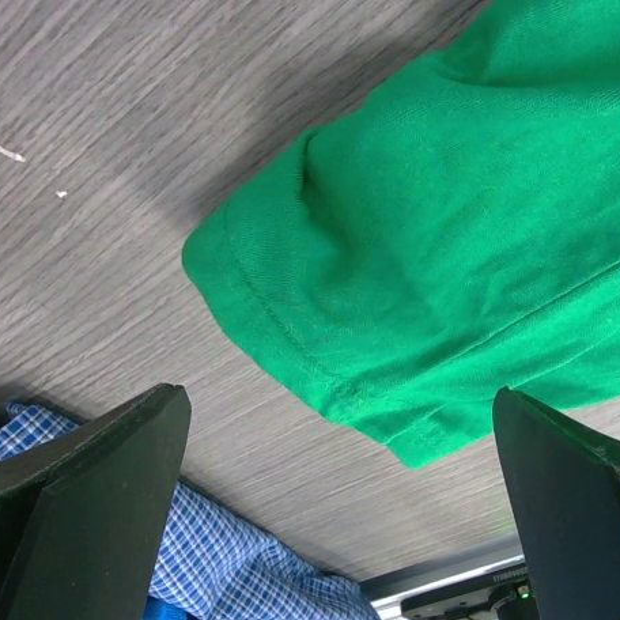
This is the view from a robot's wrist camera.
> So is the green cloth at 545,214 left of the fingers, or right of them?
My answer: right.
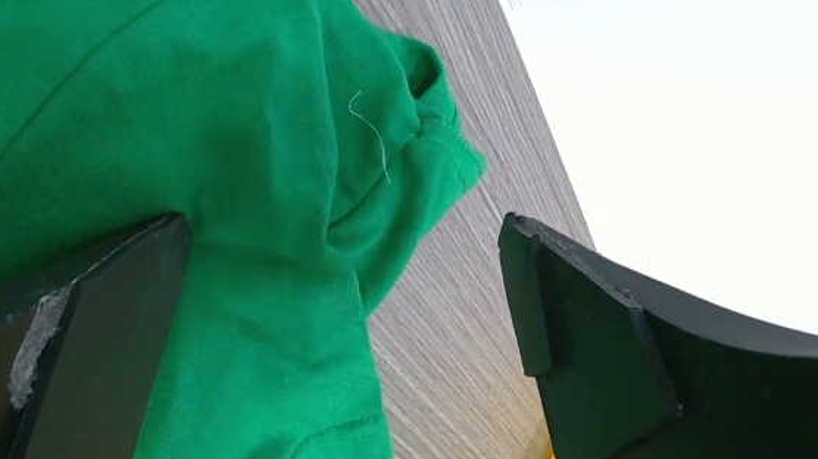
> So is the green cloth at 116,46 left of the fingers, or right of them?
My answer: left.
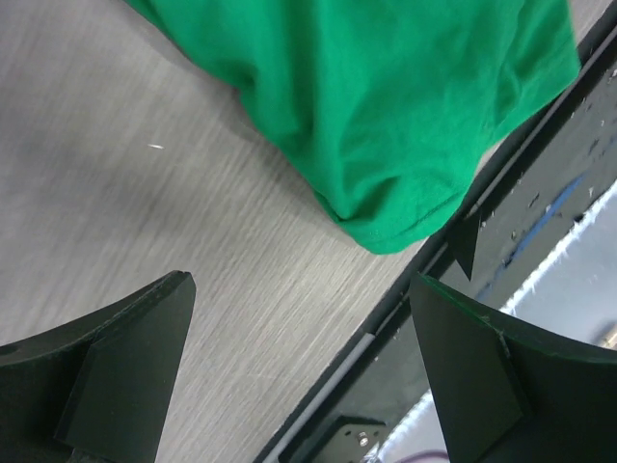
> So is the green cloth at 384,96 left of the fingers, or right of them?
My answer: right.
